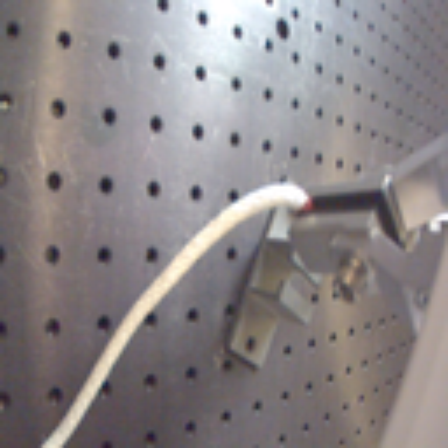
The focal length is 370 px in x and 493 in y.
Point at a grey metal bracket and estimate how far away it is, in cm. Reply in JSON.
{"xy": [281, 292], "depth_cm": 19.3}
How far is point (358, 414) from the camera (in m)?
0.30
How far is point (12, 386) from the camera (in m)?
0.14
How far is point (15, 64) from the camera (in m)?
0.14
